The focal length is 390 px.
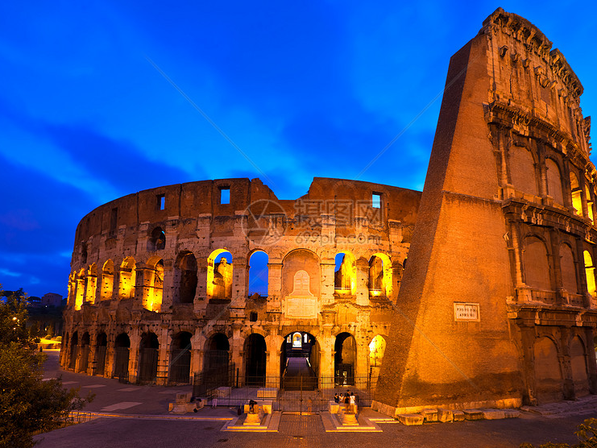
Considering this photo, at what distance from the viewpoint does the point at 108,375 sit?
27.1 m

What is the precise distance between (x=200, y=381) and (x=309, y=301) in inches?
298

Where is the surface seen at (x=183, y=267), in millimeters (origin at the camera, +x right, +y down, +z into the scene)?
(-8246, 3103, 28044)

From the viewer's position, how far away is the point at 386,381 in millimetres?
16018

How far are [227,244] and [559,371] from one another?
1886 cm

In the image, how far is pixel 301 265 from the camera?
2445 centimetres

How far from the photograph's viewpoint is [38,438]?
1279cm

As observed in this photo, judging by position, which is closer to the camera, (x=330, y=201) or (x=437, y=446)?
(x=437, y=446)

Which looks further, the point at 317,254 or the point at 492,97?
the point at 317,254

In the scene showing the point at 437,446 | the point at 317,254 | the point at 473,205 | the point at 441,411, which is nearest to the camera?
the point at 437,446

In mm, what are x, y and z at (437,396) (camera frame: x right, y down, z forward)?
(5563, 6899, 15249)

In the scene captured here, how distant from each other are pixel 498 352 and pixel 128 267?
24.0 metres

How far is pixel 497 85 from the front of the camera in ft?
66.5

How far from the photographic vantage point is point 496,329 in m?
16.9

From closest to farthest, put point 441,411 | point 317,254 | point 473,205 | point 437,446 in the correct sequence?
point 437,446 < point 441,411 < point 473,205 < point 317,254

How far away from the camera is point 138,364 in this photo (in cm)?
2515

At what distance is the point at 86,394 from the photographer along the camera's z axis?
21157 millimetres

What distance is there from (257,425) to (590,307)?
18561 millimetres

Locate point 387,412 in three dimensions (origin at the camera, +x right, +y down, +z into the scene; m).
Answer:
(3.53, 7.50, 15.30)

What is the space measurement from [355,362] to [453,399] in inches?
320

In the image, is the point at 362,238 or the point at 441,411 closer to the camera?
the point at 441,411

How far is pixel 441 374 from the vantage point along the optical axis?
15.5 metres

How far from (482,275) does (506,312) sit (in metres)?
2.06
